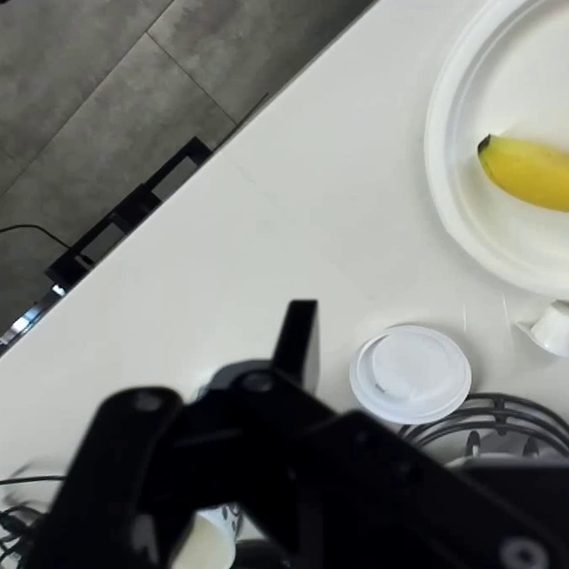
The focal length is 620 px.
To slide the white lid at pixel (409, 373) to the horizontal centre of the photo, which way should it move, right or left?
A. right
B. left
Answer: B. left
If this photo were rotated a quarter turn anticlockwise, which part would the white lid end up in, bottom or top?
A. bottom
B. top
Answer: B. top
